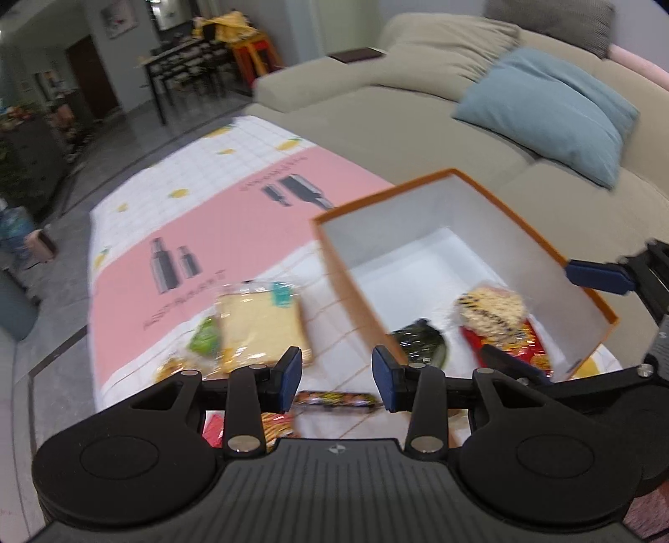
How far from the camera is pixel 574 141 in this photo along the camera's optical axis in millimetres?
468

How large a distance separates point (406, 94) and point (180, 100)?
367.3 centimetres

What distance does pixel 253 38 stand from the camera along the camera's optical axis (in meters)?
2.06

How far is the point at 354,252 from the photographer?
425mm

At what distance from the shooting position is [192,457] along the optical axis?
0.170 ft

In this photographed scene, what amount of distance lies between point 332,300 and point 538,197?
436 millimetres

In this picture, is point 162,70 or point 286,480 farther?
point 162,70

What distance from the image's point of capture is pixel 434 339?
0.32 metres

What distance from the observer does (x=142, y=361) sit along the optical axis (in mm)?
402

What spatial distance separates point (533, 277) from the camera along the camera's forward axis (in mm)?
324

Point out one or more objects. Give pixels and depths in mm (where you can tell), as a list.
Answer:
- tabletop (233, 222): 573 mm
- red packet (521, 354)

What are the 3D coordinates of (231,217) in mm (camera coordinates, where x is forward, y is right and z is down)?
(582, -208, -120)

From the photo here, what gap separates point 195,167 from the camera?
30.33 inches

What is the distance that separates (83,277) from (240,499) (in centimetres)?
174.9

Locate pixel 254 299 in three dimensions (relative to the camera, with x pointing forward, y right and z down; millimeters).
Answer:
(397, -107, 27)

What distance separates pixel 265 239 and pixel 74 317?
1.24 m

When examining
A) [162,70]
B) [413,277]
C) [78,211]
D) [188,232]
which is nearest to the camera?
[413,277]

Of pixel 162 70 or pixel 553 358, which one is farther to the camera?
pixel 162 70
